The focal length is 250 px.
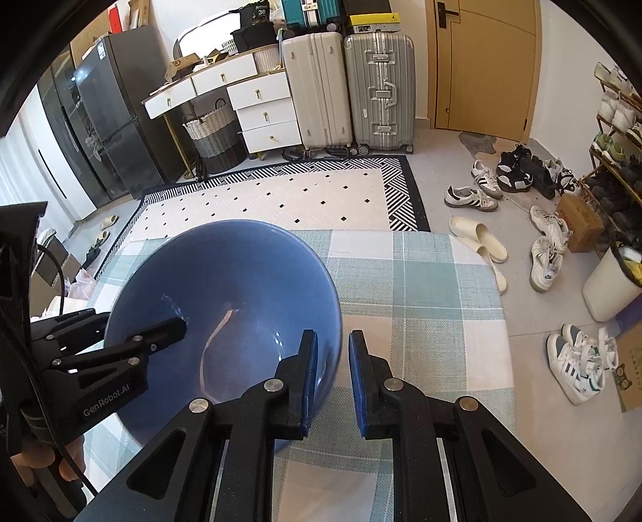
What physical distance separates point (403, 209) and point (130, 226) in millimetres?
1924

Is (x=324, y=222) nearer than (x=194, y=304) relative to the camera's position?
No

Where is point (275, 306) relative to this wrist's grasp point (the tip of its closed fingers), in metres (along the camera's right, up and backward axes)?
(-0.045, 0.015, -0.055)

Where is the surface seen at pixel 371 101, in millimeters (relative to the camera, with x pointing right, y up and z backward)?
(216, 984, -1102)

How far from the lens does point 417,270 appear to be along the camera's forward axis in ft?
0.94

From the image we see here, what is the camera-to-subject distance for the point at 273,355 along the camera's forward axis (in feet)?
0.58

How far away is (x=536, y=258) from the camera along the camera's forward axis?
744 millimetres

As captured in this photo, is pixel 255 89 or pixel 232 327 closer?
pixel 232 327

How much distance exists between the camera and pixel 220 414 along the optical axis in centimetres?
6.3

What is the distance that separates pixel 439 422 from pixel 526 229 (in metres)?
1.27

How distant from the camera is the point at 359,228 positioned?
101.5 cm

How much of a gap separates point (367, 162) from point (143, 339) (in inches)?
56.55

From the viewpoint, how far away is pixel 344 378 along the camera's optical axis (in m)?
0.22

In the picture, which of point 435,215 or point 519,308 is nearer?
point 519,308

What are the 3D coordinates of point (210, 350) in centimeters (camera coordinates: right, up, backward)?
(-10.2, -6.0, -18.2)

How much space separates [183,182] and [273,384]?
208.2cm

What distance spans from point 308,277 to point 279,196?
3.888 ft

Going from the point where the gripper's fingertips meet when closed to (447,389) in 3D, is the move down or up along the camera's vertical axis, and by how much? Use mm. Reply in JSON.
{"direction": "down", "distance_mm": 70}

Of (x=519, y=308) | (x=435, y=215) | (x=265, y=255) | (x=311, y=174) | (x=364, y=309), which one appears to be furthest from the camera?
(x=311, y=174)

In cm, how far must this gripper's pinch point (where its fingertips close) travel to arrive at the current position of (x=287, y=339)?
6.0

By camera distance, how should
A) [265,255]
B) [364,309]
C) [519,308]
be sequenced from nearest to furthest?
[265,255] < [364,309] < [519,308]

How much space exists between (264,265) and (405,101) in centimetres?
140.3

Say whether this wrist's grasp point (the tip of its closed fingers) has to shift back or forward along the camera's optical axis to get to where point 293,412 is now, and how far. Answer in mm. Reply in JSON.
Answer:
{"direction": "back", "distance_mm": 64}

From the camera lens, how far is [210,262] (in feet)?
0.58

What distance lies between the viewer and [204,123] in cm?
121.9

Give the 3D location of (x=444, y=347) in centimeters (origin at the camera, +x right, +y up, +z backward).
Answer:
(11.4, -7.0, -22.7)

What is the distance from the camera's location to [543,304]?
688 millimetres
